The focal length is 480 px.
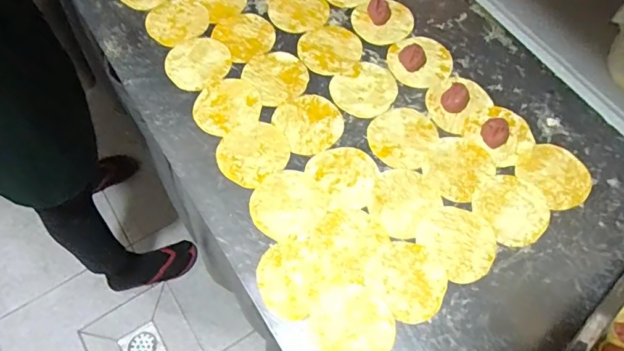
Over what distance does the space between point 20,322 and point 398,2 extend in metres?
1.213

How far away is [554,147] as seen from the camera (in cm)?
57.2

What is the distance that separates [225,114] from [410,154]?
0.229 meters

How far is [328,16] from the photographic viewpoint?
65.9 cm

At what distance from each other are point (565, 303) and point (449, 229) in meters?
0.139

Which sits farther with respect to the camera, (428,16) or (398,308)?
(428,16)

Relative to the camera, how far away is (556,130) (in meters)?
0.584

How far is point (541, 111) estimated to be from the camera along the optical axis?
0.597 meters

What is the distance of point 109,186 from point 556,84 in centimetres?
121.4

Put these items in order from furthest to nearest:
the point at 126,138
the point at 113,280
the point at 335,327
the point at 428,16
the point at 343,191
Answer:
1. the point at 126,138
2. the point at 113,280
3. the point at 428,16
4. the point at 343,191
5. the point at 335,327

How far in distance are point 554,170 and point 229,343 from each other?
94.3cm

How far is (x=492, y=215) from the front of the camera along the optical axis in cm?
53.4

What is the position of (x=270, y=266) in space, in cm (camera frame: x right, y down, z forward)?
(-4.3, 9.6, 50.0)

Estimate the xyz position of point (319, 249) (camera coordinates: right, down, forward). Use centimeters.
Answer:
(0.8, 7.9, 50.9)

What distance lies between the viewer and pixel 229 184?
540 millimetres

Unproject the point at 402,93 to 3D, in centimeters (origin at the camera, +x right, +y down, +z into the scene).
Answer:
(11.6, -10.4, 60.6)

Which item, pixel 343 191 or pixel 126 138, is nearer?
pixel 343 191

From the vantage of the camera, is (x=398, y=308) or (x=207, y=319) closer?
(x=398, y=308)

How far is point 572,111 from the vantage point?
1.971 ft

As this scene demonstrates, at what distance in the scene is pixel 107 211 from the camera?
139.5cm

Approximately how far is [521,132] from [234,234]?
36.4 centimetres

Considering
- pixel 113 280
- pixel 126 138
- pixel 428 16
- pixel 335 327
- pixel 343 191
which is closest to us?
pixel 335 327

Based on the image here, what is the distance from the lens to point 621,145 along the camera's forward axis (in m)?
0.580
